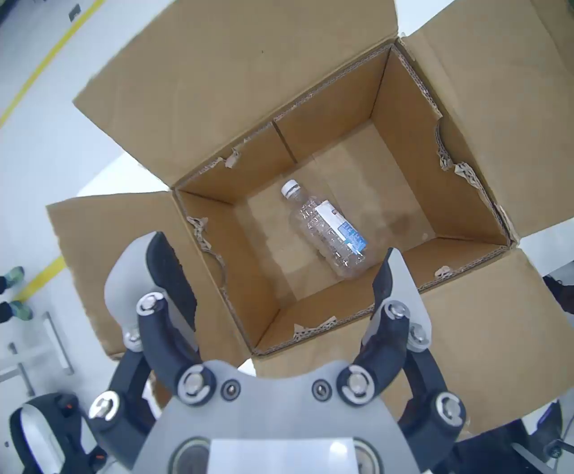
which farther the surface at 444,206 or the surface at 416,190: The surface at 416,190
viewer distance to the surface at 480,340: 0.177 m
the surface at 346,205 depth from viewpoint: 0.367 m
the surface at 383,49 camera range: 0.209 m
